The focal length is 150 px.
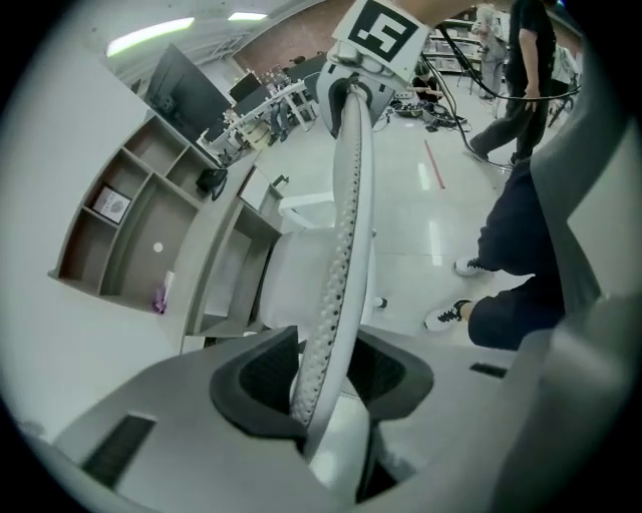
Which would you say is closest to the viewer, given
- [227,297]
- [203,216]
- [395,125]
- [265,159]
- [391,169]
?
[203,216]

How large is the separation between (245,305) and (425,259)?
1159 millimetres

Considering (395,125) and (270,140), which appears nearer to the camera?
(395,125)

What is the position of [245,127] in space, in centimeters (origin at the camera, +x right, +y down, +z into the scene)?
(-141.8, -244.4, 224.3)

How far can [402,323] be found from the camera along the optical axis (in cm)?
74.0

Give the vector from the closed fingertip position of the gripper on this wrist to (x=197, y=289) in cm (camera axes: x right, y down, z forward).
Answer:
(-44.6, 7.3, 34.3)

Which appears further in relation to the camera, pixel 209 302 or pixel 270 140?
pixel 270 140

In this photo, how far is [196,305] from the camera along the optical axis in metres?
0.477

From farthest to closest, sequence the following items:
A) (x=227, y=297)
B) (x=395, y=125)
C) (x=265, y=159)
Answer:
1. (x=265, y=159)
2. (x=395, y=125)
3. (x=227, y=297)

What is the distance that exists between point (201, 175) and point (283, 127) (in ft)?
8.698

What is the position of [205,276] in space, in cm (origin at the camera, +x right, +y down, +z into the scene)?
(-45.1, 8.7, 51.6)

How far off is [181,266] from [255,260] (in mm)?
464

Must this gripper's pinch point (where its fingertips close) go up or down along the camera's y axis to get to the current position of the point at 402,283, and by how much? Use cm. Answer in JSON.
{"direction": "down", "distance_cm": 11.8}

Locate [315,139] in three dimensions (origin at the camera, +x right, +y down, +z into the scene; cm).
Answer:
(-5.1, -170.2, 193.5)

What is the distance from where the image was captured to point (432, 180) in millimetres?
961

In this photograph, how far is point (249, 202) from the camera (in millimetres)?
689

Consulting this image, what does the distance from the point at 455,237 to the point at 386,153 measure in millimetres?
1032

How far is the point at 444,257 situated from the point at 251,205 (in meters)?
1.132

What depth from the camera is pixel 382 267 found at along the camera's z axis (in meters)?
0.911

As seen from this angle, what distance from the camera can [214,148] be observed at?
266.7cm

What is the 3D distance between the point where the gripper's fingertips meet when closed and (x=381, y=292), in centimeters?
85.0

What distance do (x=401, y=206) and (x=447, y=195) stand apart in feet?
1.220

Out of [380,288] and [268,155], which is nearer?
[380,288]

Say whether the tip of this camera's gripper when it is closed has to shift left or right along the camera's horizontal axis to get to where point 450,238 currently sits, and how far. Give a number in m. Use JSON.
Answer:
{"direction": "right", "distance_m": 0.827}

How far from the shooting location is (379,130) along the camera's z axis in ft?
4.739

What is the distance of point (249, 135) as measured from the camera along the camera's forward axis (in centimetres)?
240.4

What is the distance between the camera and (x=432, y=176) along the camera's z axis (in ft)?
3.188
